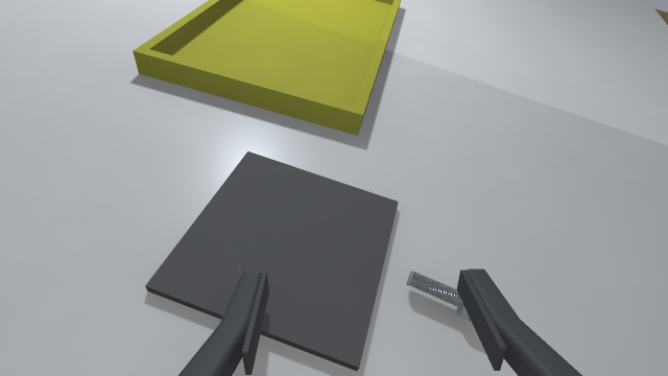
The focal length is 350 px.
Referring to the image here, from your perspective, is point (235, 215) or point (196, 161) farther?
point (196, 161)

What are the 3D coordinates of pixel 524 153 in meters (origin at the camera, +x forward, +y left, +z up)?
(0.278, -0.150, 0.028)

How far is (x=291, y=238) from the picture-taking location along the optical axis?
18.3 cm

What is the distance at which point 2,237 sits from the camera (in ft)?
0.539

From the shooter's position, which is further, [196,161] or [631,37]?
[631,37]

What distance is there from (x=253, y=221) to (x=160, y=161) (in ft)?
0.244

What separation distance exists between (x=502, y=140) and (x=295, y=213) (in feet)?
0.619

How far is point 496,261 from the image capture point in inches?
7.91

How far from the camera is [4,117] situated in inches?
8.49

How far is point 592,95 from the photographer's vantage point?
1.208ft

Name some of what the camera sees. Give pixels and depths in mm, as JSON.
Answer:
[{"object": "tile", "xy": [299, 251], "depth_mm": 179}, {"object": "bolt", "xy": [438, 291], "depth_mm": 170}, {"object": "tray", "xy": [280, 54], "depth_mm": 315}]

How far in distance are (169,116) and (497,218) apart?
227 millimetres

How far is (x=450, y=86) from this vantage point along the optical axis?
33.3cm

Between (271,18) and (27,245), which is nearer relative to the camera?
(27,245)

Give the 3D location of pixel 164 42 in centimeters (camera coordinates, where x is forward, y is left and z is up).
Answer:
(27.4, 13.2, 11.3)

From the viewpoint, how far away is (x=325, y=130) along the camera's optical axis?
0.845 feet

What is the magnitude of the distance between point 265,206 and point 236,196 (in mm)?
17

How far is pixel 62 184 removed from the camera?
0.621 feet
